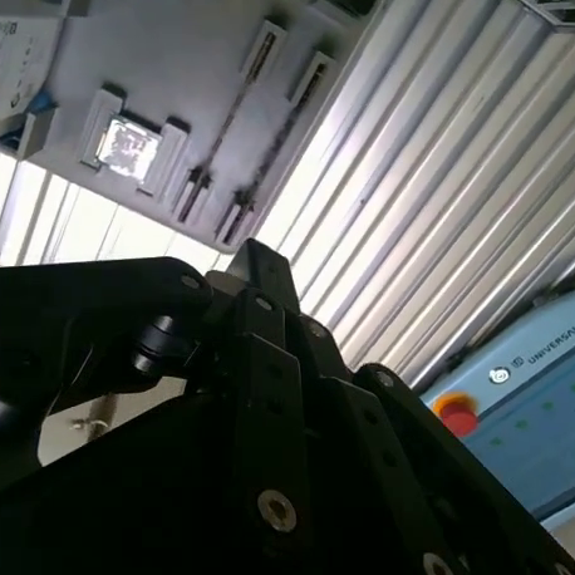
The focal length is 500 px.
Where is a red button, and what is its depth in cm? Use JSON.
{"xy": [455, 416], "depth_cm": 41.2}
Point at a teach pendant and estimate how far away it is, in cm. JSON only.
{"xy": [544, 401], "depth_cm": 42.6}
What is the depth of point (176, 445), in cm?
7.6
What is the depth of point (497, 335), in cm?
40.8
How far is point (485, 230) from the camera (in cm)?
38.5
